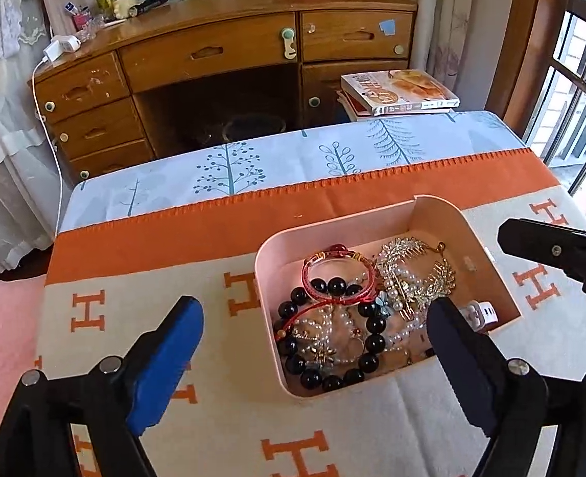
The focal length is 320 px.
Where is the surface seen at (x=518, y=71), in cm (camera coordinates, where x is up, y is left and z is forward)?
(40.8, -55.8, 54.9)

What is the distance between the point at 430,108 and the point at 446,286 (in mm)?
540

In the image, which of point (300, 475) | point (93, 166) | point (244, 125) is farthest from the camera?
point (244, 125)

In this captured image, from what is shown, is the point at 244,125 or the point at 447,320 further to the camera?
the point at 244,125

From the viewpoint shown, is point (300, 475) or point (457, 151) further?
point (457, 151)

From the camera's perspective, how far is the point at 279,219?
31.3 centimetres

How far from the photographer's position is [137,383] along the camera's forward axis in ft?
0.233

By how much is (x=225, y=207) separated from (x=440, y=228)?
217mm

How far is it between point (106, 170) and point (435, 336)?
1135mm

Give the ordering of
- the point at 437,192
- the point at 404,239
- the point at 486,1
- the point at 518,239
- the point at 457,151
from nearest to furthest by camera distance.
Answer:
the point at 518,239, the point at 404,239, the point at 437,192, the point at 457,151, the point at 486,1

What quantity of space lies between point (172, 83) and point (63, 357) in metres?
0.780

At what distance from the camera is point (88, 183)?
37.9cm

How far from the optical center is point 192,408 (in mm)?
211

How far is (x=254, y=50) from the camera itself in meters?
0.730

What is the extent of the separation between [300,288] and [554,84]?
35.34 inches

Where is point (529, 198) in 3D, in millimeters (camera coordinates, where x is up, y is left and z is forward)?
(44, -286, 301)

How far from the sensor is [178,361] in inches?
3.72

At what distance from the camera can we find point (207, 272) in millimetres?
283

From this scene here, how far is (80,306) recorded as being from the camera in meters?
0.266

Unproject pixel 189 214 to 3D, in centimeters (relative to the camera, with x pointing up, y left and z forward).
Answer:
(2.4, 11.1, 32.5)

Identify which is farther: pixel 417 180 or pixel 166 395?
pixel 417 180

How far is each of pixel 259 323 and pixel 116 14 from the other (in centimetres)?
120.5

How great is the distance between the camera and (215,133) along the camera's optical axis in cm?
113.3
